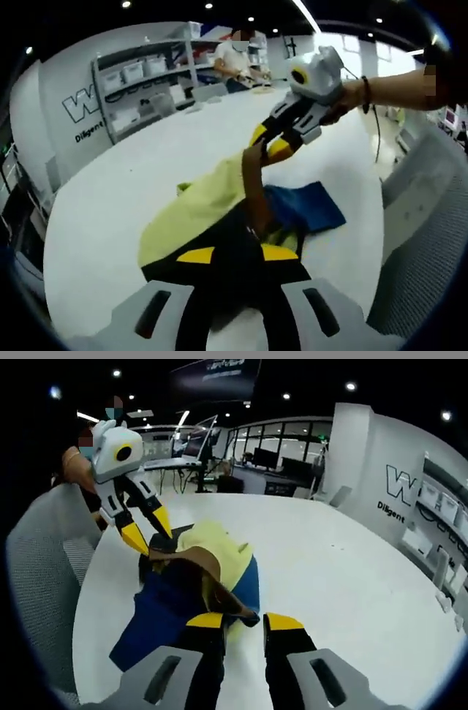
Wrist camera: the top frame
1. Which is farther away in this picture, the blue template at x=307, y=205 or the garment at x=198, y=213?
The blue template sits farther back.
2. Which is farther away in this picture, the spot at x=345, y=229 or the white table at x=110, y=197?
The white table at x=110, y=197 sits farther back.
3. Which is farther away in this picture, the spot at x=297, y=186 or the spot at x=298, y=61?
The spot at x=297, y=186 sits farther back.
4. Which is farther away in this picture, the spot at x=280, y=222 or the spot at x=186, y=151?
The spot at x=186, y=151 sits farther back.
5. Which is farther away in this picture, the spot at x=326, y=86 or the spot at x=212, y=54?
The spot at x=212, y=54 sits farther back.
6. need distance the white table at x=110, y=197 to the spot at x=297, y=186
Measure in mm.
I'd say 435 millimetres.
